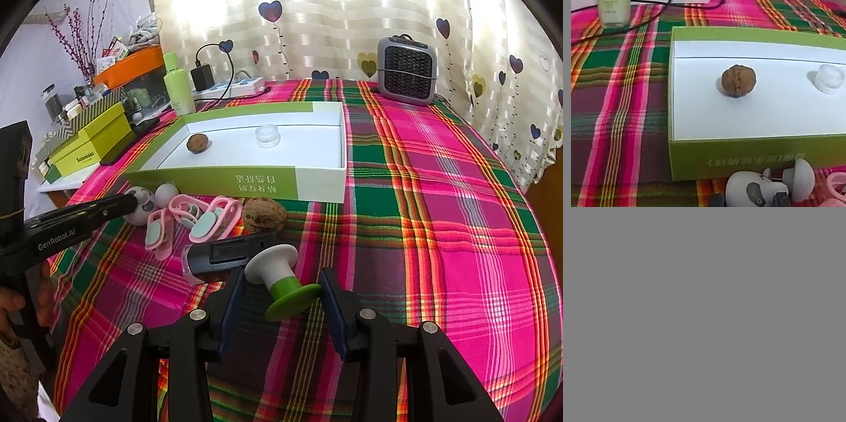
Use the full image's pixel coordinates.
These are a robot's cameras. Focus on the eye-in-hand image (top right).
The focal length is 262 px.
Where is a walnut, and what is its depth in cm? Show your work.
Position in the image: (738, 81)
Endpoints: (724, 95), (751, 68)
Span in the image = sqrt((751 - 724)^2 + (95 - 68)^2) = 38 px
Physical span ≈ 3.1 cm
Distance from the camera = focal length * physical span / span in the image = 262 * 3.1 / 38 = 21.4 cm
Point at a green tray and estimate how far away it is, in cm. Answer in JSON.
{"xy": [791, 153], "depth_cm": 15.6}
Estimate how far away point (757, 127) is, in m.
0.198
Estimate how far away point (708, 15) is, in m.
0.341
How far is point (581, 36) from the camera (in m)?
0.265
